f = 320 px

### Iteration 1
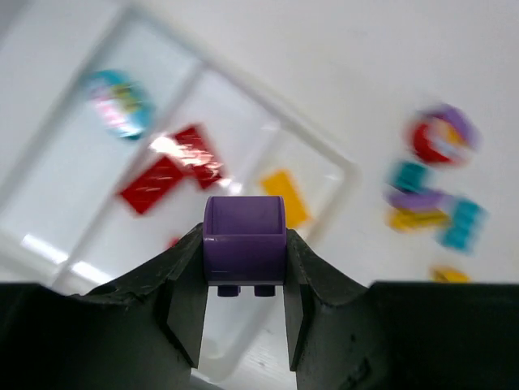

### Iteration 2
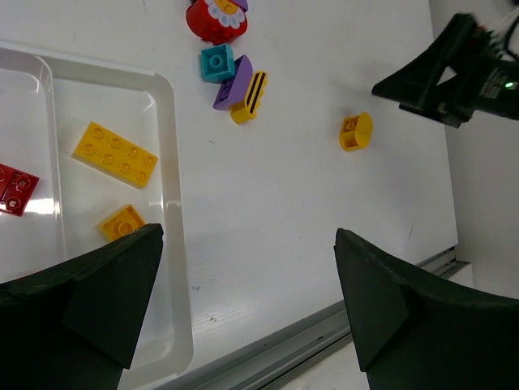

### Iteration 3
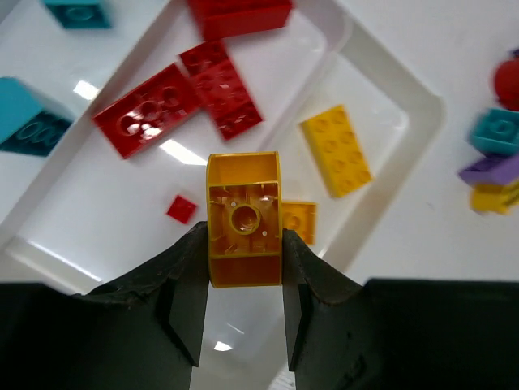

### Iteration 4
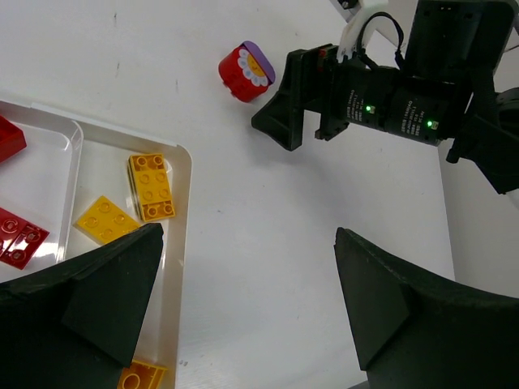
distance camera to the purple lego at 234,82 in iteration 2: 34.9 cm
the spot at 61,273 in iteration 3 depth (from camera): 21.4 cm
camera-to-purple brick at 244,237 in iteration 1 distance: 12.0 cm
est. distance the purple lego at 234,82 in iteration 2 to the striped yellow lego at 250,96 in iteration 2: 2.5 cm
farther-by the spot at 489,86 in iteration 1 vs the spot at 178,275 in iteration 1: 34.0 cm
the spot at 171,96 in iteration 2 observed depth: 29.4 cm
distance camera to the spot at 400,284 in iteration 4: 8.0 cm
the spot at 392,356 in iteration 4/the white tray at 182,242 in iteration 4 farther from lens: The white tray at 182,242 in iteration 4
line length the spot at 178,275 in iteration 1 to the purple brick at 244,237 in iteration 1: 3.7 cm
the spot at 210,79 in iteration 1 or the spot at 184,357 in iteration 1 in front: The spot at 184,357 in iteration 1
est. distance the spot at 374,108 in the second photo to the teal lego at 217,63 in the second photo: 34.4 cm
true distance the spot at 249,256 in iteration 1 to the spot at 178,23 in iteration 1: 30.5 cm
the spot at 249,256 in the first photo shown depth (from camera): 12.1 cm
